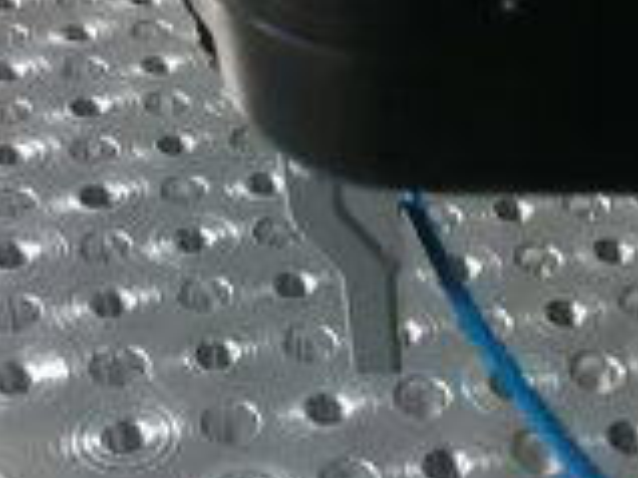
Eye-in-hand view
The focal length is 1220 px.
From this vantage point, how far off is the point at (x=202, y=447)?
The point at (x=202, y=447) is at a depth of 171 millimetres.
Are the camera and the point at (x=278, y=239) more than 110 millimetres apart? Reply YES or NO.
YES.
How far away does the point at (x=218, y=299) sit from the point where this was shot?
The image puts the point at (x=218, y=299) at a depth of 196 millimetres.
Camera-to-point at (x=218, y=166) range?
The camera is separated from the point at (x=218, y=166) by 225 millimetres.
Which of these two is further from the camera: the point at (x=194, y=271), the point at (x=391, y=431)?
Measured from the camera, the farther of the point at (x=194, y=271) and the point at (x=391, y=431) is the point at (x=194, y=271).
